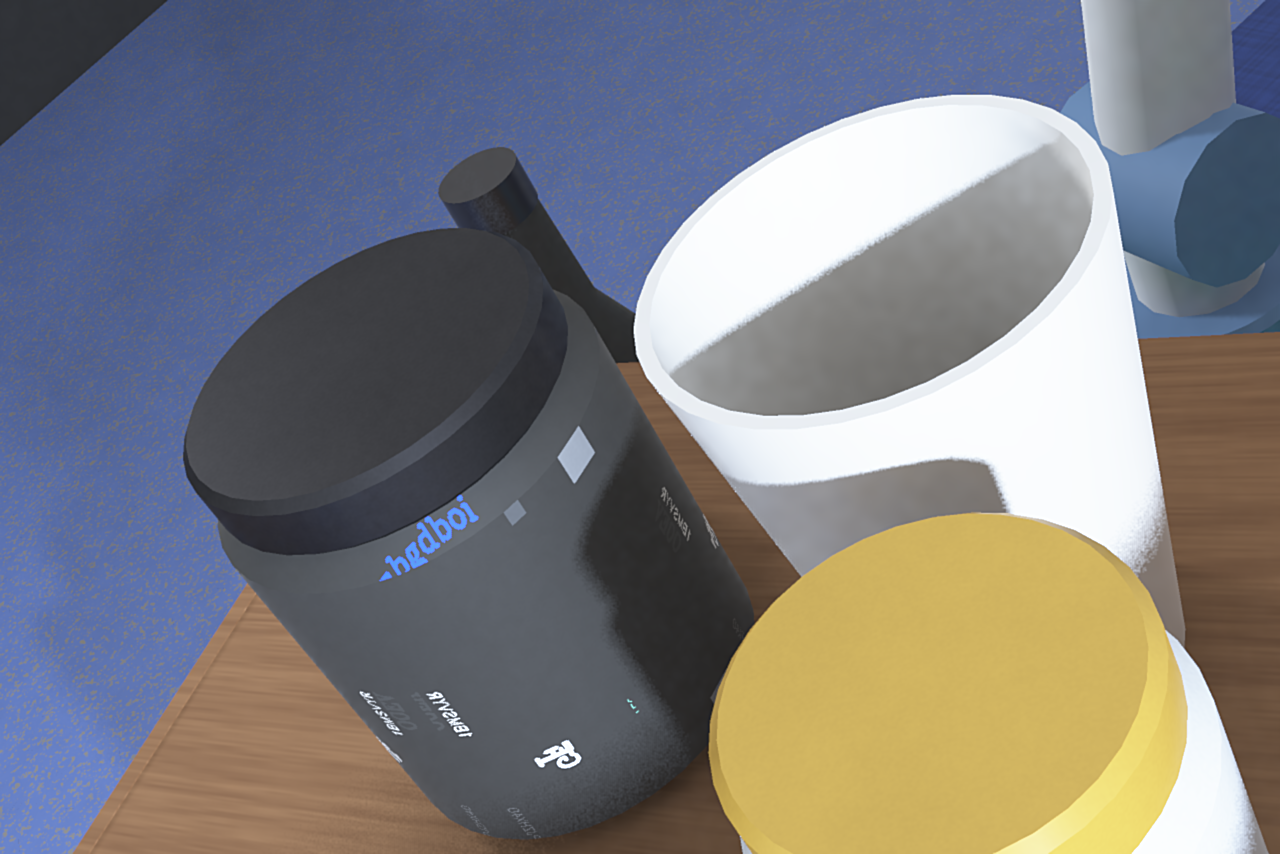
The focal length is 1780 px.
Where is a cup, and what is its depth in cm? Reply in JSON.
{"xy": [900, 302], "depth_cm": 35.0}
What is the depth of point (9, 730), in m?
2.375
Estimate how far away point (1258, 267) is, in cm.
78.0
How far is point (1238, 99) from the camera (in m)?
0.964
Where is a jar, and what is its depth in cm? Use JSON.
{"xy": [472, 531], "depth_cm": 32.4}
